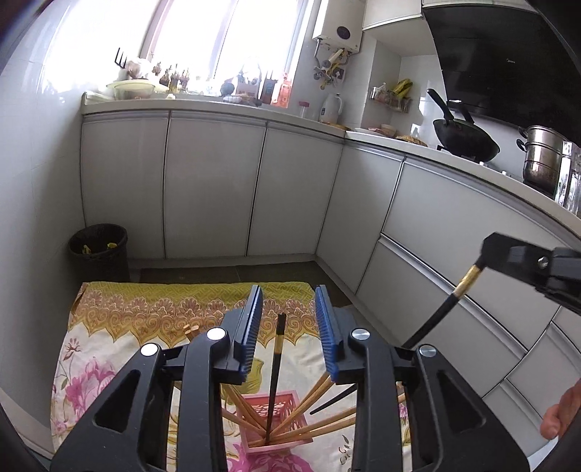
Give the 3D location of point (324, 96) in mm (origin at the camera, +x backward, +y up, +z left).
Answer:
(-1359, 1011, -237)

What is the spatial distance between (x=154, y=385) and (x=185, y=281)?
3.302 feet

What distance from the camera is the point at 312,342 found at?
0.431m

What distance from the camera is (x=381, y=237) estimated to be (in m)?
0.849

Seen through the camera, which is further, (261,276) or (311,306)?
(261,276)

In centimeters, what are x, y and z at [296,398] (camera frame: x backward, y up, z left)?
(-22.5, -19.8, -0.7)

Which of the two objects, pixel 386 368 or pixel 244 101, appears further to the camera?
pixel 244 101

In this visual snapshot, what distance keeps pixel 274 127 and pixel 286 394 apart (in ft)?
3.016

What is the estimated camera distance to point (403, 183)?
74.1cm

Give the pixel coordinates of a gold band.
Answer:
(279,345)

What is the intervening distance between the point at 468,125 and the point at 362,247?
71.2cm

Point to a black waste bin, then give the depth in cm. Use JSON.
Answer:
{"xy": [99, 247], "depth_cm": 65.5}

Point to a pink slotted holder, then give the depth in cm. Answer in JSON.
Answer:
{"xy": [280, 407], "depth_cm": 23.5}

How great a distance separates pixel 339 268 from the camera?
1102mm

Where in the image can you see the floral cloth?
(109, 363)

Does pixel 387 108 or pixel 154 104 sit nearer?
pixel 154 104

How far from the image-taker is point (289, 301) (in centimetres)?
52.6

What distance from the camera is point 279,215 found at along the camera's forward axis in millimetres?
1077

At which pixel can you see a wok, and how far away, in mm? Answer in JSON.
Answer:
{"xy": [467, 140], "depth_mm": 603}

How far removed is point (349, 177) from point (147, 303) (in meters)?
0.955

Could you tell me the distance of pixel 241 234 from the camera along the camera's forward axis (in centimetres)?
104.2

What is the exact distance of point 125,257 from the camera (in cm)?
66.0
